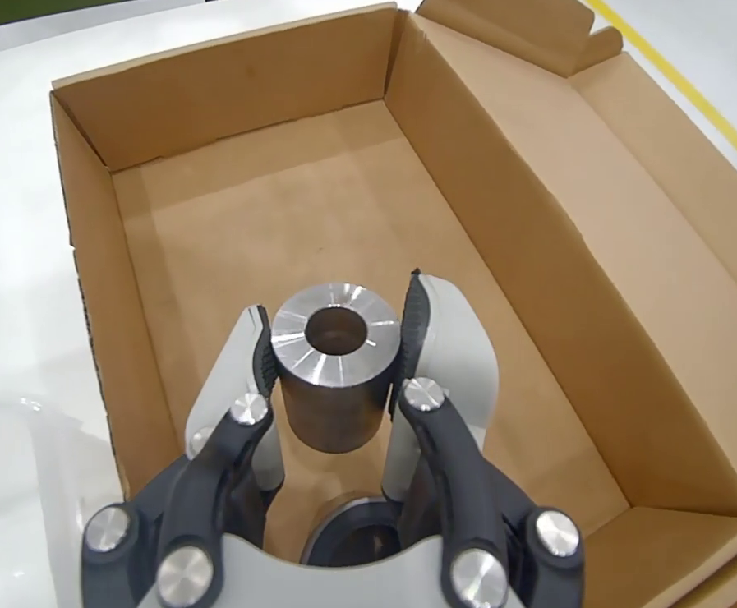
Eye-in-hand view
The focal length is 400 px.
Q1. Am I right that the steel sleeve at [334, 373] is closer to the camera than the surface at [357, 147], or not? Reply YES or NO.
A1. YES

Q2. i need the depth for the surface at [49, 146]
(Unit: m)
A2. 0.259 m

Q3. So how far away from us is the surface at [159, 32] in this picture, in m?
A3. 0.313 m

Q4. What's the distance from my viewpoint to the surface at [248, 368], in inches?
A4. 4.0 in

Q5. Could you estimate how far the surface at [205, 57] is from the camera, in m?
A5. 0.214 m

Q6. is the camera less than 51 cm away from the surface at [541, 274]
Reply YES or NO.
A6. YES

